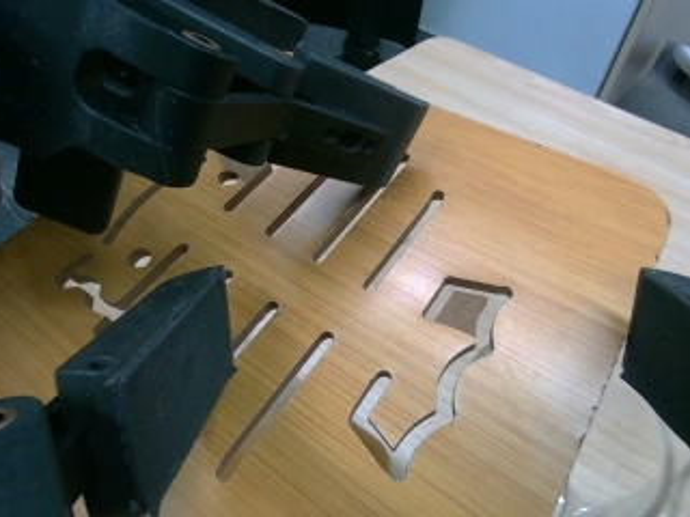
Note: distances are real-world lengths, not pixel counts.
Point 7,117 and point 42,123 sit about 0.005 m from each other.
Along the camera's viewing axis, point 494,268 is 0.096 m out.
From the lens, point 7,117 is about 0.072 m away.
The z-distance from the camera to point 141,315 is 0.071 m.
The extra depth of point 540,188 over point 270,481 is 0.025 m.
